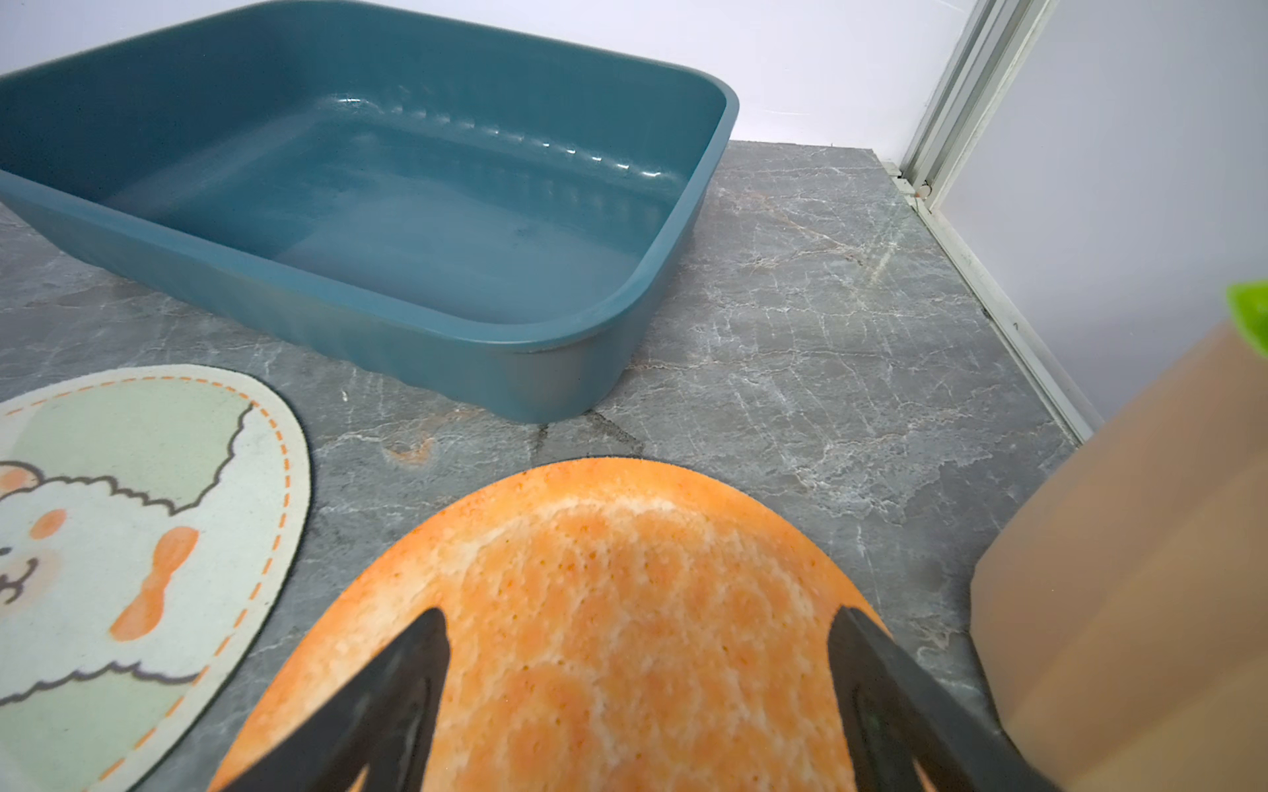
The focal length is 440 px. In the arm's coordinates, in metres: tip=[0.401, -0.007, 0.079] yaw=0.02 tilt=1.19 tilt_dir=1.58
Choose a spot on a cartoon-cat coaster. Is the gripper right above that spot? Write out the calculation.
Cartoon-cat coaster: pixel (156, 463)
Spot straight below the gripper: (630, 696)
Error right in the image ≈ -0.198 m
Error up in the image ≈ 0.074 m
Image right, in the arm's axes = (cos(yaw), sin(yaw)) = (cos(0.02), sin(0.02)) = (1.000, 0.020)
Image up, in the arm's axes = (-sin(yaw), cos(yaw)) = (-0.020, 1.000)
Move = error right × image right + error up × image up = -0.198 × (1.000, 0.020) + 0.074 × (-0.020, 1.000) = (-0.199, 0.070) m
Target = tip + move = (0.401, -0.007) + (-0.199, 0.070) = (0.202, 0.063) m
Distance to move = √((-0.199)² + 0.070²) = 0.211 m
Lined up (within 0.02 m)? 0.211 ≥ 0.02, so no
